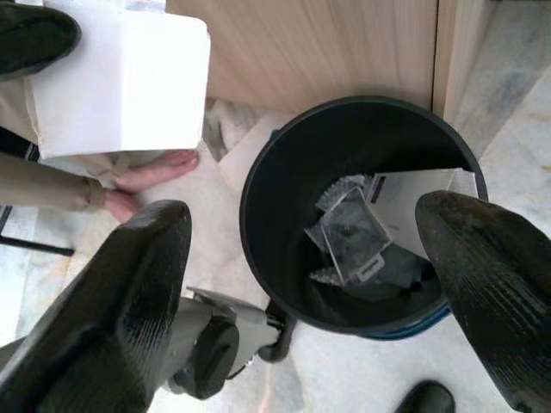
From where the picture was taken, point <524, 251> is about 6.3 cm away.
The camera is separated from point <75, 62> by 19.6 cm.
The distance from the camera to point <474, 185> comes out to 38.6 cm.
